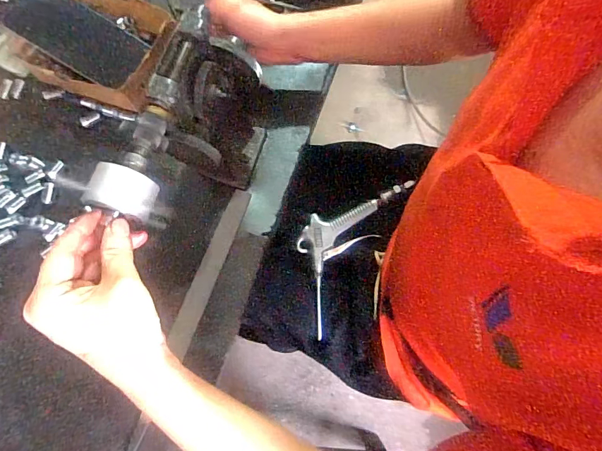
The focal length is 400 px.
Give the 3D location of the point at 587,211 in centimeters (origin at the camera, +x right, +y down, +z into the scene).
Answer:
(12.7, -0.6, 17.5)

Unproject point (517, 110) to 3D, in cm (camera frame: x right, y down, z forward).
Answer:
(13.0, -6.9, 23.8)

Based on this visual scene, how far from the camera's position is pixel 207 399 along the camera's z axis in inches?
11.22

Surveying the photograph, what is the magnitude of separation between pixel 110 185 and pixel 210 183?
185mm

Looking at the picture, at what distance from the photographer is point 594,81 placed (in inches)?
7.91

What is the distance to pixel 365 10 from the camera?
44.6 cm

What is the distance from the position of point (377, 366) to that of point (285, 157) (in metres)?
0.32

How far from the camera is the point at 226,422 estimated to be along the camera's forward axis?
280 mm

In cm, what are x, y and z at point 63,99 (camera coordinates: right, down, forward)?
(-31.0, -16.5, 51.8)

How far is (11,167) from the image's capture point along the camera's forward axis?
1.600 ft

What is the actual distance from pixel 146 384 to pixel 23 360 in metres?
0.25

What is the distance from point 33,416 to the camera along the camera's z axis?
0.41 metres

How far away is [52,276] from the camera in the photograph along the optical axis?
0.26m

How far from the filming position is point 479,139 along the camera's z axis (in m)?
0.28

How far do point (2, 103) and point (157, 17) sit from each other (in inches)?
9.18

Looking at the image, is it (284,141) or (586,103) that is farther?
(284,141)

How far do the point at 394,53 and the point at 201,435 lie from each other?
0.44 meters

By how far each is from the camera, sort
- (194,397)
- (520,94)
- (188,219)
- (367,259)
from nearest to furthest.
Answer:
(520,94)
(194,397)
(188,219)
(367,259)

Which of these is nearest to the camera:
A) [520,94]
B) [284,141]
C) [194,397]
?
[520,94]

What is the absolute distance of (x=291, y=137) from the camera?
0.51 m

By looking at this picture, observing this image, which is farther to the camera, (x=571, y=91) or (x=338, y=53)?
(x=338, y=53)

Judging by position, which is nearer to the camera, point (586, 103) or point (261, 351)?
point (586, 103)

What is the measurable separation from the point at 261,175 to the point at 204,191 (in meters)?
0.07
